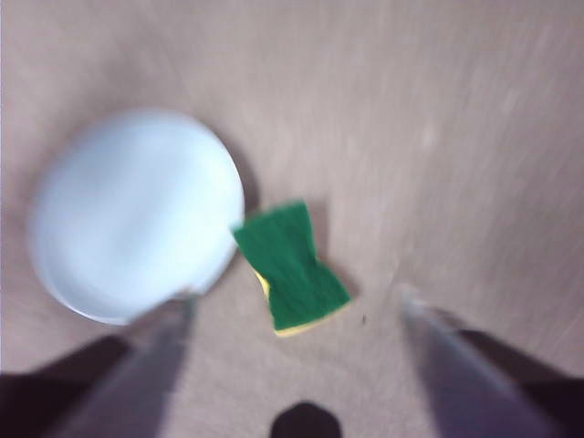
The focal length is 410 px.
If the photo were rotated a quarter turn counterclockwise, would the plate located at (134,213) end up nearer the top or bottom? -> Bottom
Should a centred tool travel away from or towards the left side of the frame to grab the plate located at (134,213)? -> Towards
